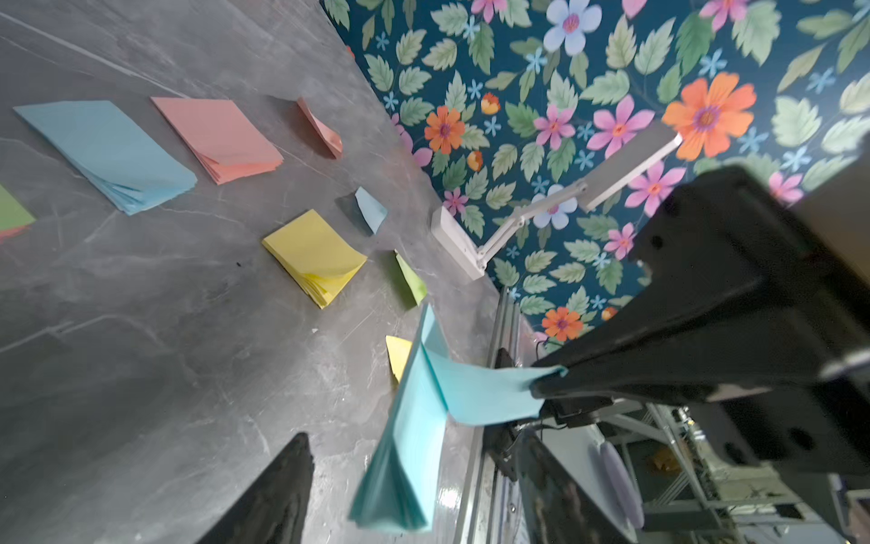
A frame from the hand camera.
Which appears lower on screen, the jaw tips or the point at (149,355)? The jaw tips
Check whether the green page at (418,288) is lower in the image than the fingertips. No
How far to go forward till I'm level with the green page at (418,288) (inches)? Roughly 11.9 inches
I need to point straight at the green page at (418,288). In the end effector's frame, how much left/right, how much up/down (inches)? Left by 0.1 inches, then down by 4.6 inches
